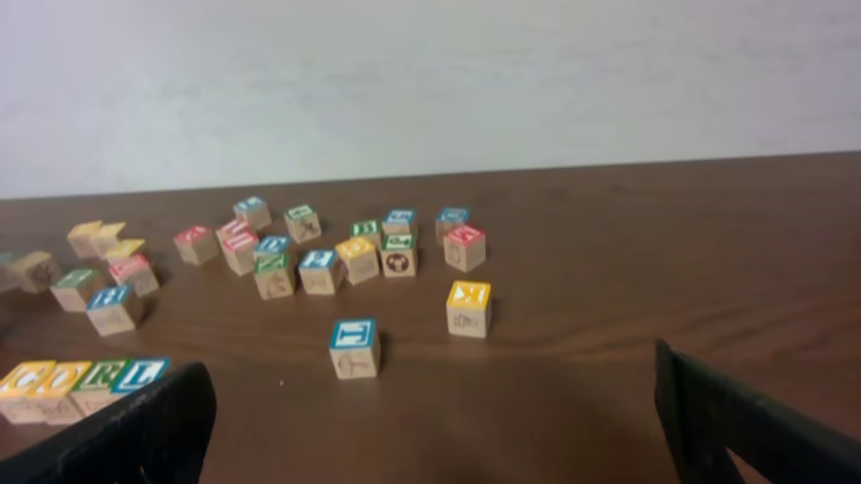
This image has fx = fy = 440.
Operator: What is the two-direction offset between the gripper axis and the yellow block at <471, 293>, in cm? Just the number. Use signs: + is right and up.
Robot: [3.3, -10.6]
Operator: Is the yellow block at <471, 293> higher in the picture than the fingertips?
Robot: Yes.
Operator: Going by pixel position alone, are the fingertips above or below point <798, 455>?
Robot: Above.
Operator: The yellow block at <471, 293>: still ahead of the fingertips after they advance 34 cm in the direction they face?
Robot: No.
